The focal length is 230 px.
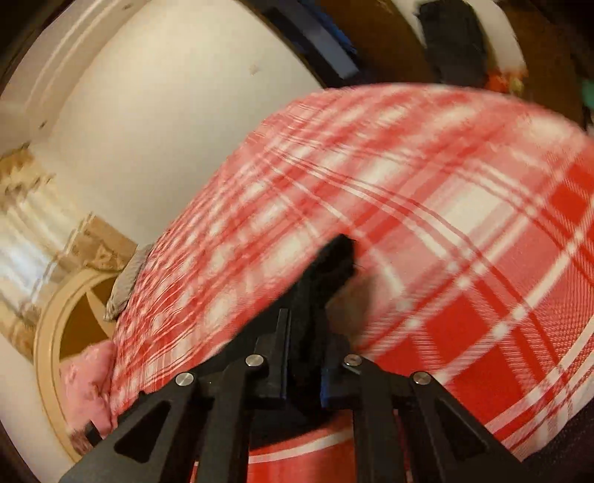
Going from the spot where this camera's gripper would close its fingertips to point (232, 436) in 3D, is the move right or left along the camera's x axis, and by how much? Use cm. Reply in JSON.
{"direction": "left", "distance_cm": 1.9}

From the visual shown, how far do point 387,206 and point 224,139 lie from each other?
223.6 centimetres

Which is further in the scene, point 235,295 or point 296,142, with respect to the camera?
point 296,142

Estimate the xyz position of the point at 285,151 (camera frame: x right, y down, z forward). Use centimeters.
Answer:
(-4.1, -31.5, 64.4)

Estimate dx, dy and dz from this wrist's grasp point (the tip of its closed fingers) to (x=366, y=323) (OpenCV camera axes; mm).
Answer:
(46, 11, 21)

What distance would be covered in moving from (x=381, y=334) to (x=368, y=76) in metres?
3.94

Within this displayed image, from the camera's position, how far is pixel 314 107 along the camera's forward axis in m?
0.79

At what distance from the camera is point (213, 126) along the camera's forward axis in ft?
6.16

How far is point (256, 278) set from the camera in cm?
34.4

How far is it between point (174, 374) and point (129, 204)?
2383 millimetres

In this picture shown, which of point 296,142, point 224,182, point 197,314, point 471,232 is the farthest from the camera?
point 224,182

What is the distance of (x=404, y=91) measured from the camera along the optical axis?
431 mm

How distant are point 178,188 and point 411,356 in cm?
248.4

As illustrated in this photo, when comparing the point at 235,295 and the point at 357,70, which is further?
the point at 357,70

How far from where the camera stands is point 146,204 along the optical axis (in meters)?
2.03

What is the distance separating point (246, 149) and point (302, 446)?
124.8 cm

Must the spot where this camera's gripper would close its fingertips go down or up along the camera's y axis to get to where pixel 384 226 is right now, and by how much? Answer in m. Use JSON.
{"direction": "up", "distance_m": 0.064}

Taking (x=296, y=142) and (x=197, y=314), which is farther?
(x=296, y=142)

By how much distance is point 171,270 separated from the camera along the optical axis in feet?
2.47

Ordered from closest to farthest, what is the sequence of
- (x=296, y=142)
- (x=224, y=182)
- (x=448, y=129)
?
(x=448, y=129) → (x=296, y=142) → (x=224, y=182)

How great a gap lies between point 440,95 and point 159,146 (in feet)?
7.79

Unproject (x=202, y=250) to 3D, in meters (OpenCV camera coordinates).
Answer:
(-0.286, -0.014, 0.634)

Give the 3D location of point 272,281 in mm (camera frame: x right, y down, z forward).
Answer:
(-36, 35, 306)

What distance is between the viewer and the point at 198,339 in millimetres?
378

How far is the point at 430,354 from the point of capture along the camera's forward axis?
10.3 centimetres

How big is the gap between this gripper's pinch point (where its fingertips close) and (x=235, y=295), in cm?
25.2

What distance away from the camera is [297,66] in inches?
69.31
